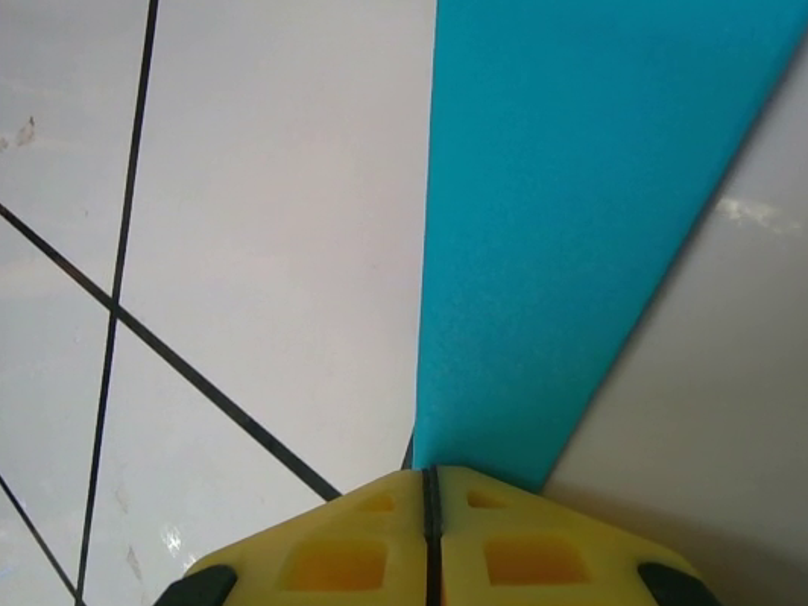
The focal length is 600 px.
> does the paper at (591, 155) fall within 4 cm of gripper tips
no
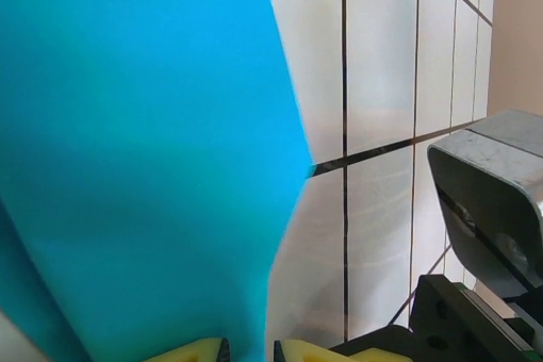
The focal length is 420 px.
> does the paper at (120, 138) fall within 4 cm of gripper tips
no
